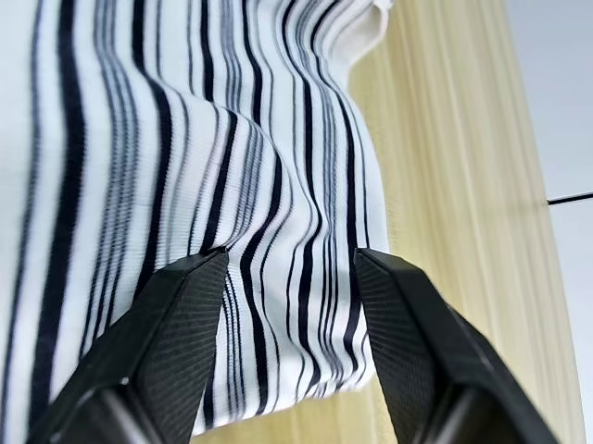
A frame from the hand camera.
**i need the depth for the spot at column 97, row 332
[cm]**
Roughly 7.4cm from the viewpoint.

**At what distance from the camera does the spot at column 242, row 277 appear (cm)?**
Around 10.5cm.

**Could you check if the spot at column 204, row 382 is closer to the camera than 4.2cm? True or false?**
false

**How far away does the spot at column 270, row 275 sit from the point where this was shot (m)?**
The depth is 0.111m.

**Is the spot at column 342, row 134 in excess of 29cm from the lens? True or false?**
false

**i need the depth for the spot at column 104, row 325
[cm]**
It's about 7.6cm away.

